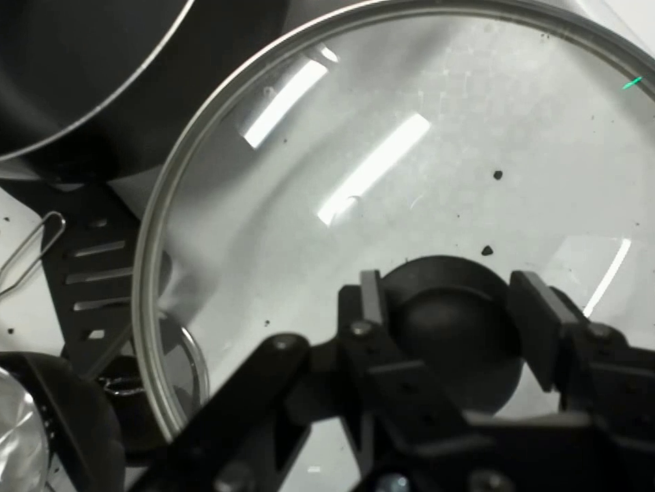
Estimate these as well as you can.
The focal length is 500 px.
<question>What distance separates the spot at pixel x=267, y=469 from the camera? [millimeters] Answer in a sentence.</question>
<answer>Measured from the camera, the spot at pixel x=267, y=469 is 98 millimeters away.</answer>
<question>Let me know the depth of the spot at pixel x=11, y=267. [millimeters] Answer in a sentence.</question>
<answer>The range from the camera to the spot at pixel x=11, y=267 is 338 millimeters.</answer>
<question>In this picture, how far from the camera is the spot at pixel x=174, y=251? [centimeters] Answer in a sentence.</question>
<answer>The camera sees the spot at pixel x=174, y=251 at a depth of 31.3 centimeters.</answer>
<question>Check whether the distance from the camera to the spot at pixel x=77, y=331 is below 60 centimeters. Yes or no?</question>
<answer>Yes</answer>
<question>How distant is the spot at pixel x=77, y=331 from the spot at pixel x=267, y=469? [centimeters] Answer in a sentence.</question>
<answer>From the spot at pixel x=267, y=469 to the spot at pixel x=77, y=331 it is 22.2 centimeters.</answer>
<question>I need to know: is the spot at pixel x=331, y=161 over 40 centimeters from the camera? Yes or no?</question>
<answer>No</answer>
